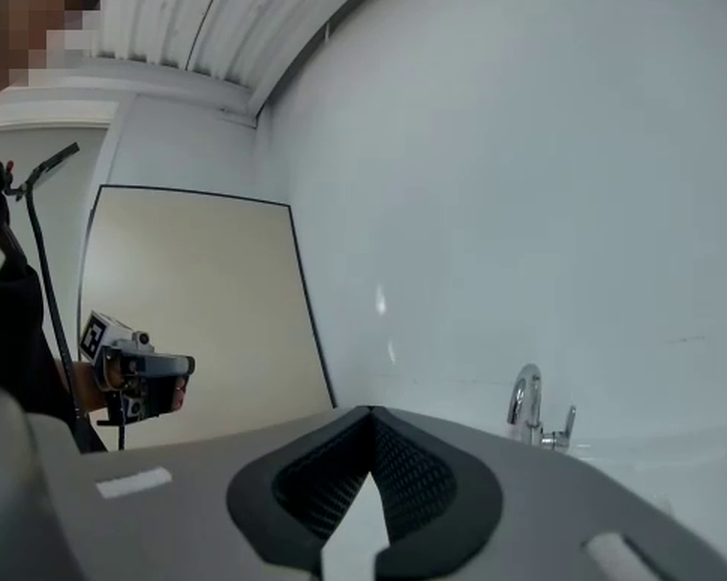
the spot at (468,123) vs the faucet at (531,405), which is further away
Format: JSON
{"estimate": "spot at (468,123)"}
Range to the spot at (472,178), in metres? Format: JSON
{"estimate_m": 0.506}
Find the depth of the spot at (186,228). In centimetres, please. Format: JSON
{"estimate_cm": 78.6}
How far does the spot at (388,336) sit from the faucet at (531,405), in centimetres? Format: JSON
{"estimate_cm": 45.1}
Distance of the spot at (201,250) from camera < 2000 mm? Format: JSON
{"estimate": true}
